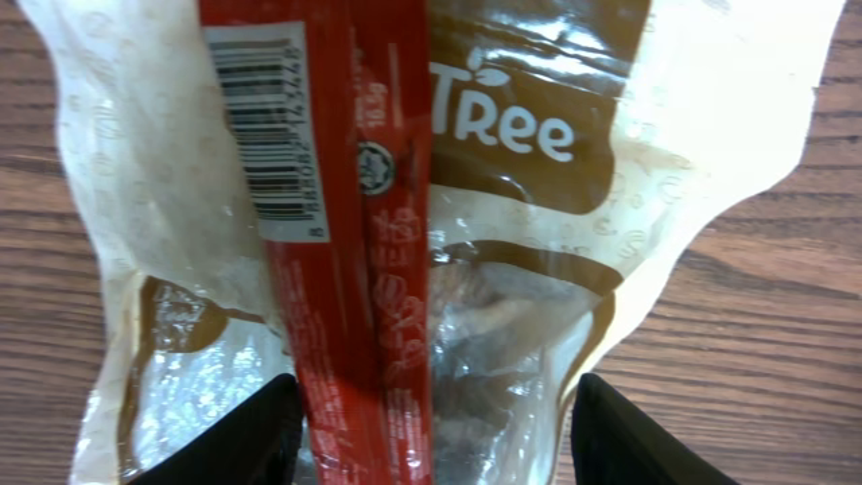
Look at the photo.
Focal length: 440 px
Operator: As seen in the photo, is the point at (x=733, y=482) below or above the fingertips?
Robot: Below.
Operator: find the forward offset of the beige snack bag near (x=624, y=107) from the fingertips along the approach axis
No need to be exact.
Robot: 0.03 m.
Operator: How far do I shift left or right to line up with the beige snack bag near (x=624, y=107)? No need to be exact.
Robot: 0.04 m to the right.
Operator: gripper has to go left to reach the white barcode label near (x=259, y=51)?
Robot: Yep.
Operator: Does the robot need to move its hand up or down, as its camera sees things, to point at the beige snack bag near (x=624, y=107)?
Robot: Up.
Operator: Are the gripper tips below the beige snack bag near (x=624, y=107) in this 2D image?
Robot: Yep.
